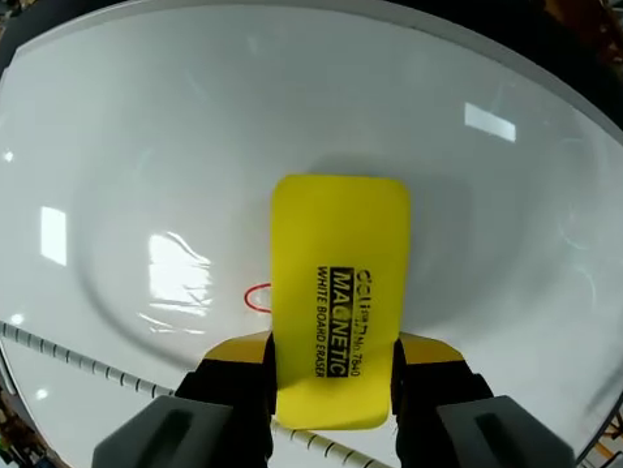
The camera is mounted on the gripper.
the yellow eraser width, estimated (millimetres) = 43
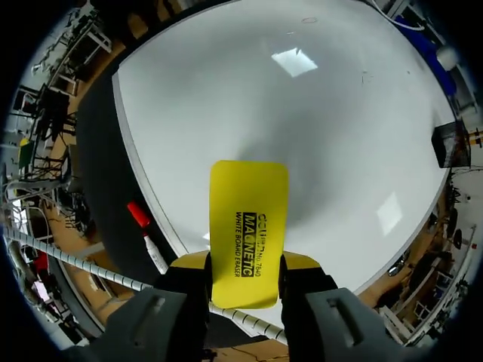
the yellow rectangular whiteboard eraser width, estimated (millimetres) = 43
